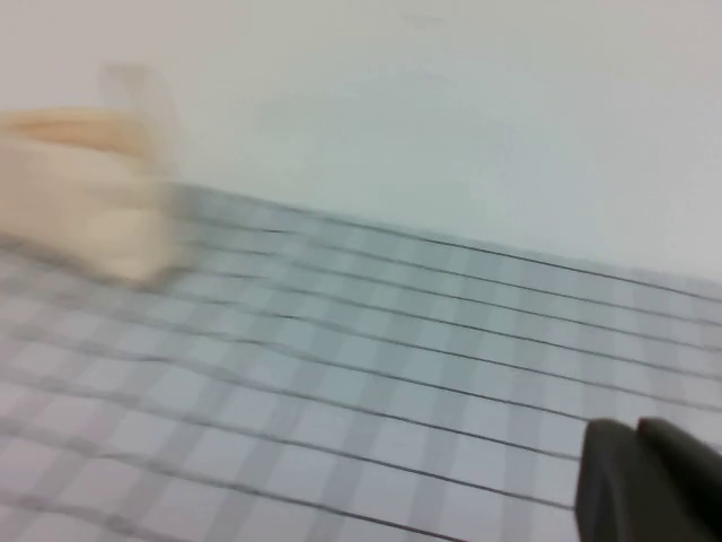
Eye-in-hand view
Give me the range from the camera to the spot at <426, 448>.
427 millimetres, roughly.
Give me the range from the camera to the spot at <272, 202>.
684 millimetres, roughly.
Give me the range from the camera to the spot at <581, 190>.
618 millimetres, roughly.
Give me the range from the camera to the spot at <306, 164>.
658 millimetres, roughly.
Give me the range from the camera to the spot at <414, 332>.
530 millimetres, roughly.
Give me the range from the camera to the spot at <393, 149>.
632 millimetres, roughly.
